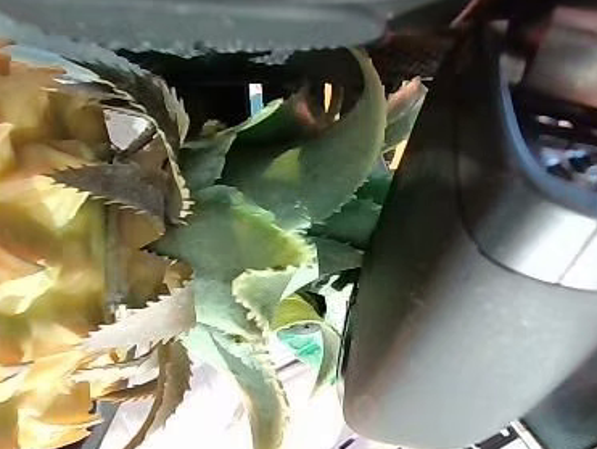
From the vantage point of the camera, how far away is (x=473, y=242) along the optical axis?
5.7 centimetres

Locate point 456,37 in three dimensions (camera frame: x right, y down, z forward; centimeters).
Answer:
(2.0, -2.3, 6.0)

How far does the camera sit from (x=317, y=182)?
0.085 m

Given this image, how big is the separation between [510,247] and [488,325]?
15 millimetres

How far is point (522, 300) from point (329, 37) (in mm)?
41

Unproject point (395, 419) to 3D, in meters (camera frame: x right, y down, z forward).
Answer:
(0.017, 0.034, 0.085)

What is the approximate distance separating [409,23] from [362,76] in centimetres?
2.4

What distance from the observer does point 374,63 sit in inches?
3.19

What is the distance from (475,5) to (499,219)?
0.97 inches

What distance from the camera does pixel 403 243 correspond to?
0.070 meters

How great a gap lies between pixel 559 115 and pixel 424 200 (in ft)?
0.062

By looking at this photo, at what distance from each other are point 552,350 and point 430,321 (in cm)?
1.7

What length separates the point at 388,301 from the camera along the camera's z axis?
75mm

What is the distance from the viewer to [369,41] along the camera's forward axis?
0.210 ft

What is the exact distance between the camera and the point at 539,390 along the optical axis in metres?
0.072

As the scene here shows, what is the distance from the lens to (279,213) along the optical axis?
0.087 metres

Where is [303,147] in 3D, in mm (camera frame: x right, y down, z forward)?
(1, -14, 89)

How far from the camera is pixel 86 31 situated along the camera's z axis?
0.212 feet
